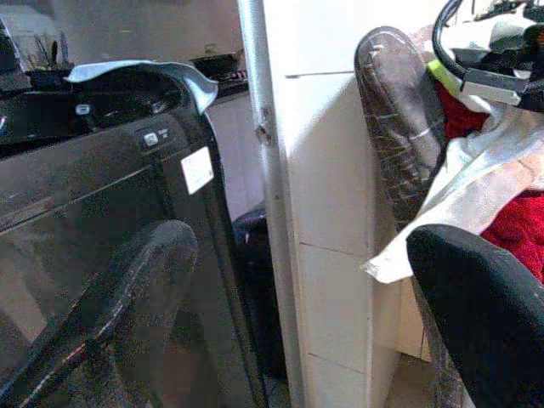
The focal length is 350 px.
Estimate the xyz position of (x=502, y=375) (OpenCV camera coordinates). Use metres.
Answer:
(0.044, 0.032, 0.065)

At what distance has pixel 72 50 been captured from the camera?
35.91 inches

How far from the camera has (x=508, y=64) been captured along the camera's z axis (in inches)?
9.50

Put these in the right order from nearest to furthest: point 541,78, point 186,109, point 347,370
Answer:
point 541,78, point 186,109, point 347,370

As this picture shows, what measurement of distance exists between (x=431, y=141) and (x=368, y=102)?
62 millimetres

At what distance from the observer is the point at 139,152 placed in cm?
35.8

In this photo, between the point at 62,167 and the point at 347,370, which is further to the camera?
the point at 347,370

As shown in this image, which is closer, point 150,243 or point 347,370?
point 150,243

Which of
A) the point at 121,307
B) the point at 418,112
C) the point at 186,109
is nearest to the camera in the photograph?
the point at 121,307

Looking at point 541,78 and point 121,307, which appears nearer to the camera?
point 121,307

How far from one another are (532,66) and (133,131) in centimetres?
34.0

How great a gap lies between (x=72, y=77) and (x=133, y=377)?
55.6 centimetres

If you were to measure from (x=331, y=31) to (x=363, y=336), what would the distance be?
46.9cm

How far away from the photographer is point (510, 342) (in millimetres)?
63

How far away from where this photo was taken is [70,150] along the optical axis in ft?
0.962

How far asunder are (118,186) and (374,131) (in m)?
0.246

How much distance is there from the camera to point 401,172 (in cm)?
30.3

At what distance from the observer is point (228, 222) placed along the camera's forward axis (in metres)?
0.523

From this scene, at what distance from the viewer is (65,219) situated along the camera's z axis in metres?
0.292

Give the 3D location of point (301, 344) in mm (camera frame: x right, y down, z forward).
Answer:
(57, 265, 659)

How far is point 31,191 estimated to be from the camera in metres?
0.267

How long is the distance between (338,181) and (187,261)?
0.407 metres

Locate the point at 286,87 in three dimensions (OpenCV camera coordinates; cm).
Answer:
(2.1, -16.0, 46.8)
